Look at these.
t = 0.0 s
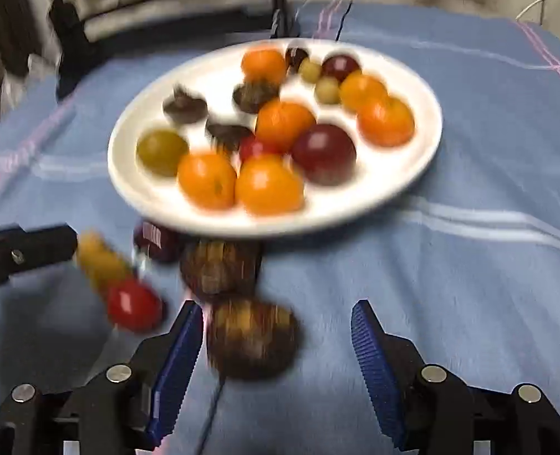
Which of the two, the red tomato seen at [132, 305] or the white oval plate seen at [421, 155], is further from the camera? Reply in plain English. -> I'd go with the white oval plate.
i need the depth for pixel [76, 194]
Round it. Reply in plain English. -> Roughly 26cm.
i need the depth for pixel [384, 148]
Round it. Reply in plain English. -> Roughly 23cm from the viewpoint.
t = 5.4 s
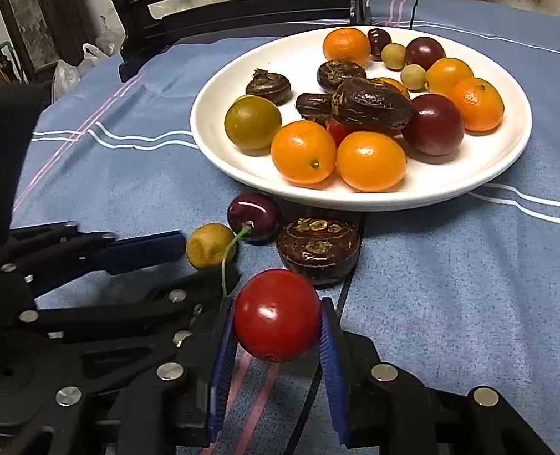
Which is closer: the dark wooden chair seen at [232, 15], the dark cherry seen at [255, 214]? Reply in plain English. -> Closer: the dark cherry
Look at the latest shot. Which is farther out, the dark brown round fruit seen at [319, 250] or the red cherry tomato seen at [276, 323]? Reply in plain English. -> The dark brown round fruit.
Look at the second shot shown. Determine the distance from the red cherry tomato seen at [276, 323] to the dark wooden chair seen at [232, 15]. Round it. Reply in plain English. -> Just about 44cm.
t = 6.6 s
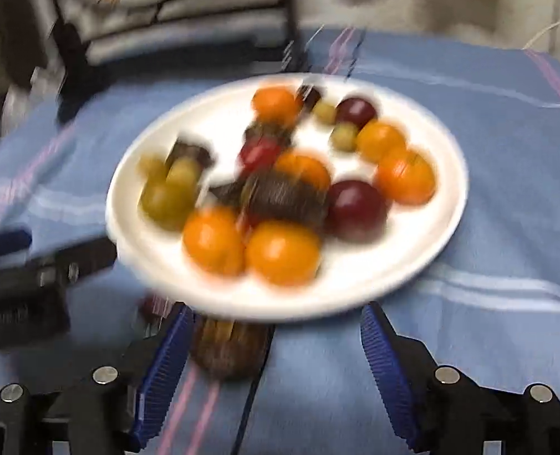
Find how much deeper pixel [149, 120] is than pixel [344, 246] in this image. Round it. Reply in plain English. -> Depth difference is 16cm.
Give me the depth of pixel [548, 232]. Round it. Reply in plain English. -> Its depth is about 20cm.
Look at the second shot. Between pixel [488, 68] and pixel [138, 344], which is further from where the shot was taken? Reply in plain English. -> Pixel [488, 68] is more distant.
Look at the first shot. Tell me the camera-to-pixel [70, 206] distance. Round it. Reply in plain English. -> That's 25cm.
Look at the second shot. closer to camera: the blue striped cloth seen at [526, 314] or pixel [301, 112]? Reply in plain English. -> That would be the blue striped cloth seen at [526, 314].
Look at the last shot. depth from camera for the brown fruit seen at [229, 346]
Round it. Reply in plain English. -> 15cm.
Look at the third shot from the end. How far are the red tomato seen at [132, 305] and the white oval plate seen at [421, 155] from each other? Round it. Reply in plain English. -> Straight line: 18cm.
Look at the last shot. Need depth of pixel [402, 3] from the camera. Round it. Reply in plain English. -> It's 80cm away.
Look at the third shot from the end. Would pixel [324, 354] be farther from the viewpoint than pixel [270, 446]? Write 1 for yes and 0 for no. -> 1
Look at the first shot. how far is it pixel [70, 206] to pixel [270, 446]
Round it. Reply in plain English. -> I'd say 24cm.
